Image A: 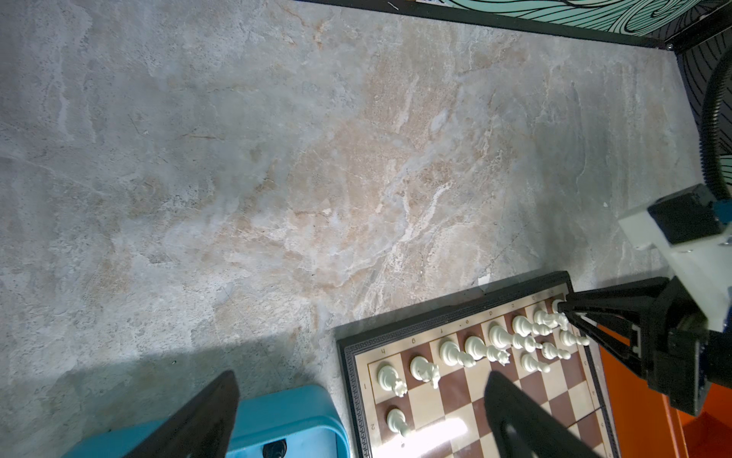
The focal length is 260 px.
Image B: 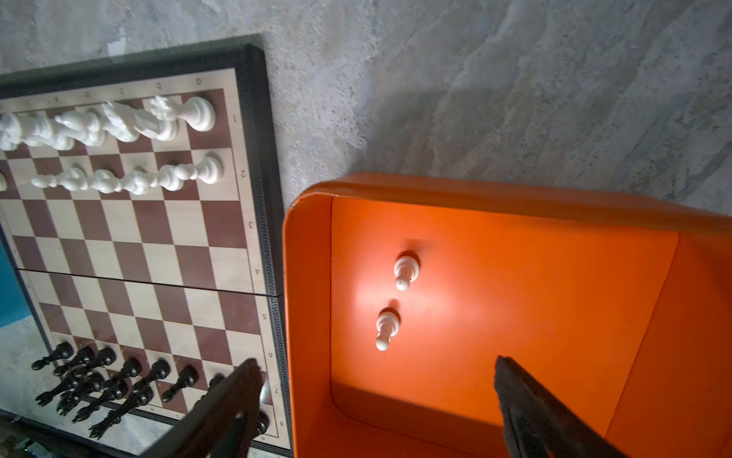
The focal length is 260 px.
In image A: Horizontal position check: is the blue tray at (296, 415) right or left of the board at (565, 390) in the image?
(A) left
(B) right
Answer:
(A)
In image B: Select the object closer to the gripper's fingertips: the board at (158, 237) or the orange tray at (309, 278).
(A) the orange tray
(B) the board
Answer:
(A)
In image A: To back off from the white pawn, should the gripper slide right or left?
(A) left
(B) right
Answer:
(A)
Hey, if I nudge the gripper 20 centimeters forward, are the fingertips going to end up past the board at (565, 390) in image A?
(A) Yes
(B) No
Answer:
(A)
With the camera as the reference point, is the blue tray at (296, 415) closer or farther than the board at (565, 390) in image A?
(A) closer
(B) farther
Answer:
(A)
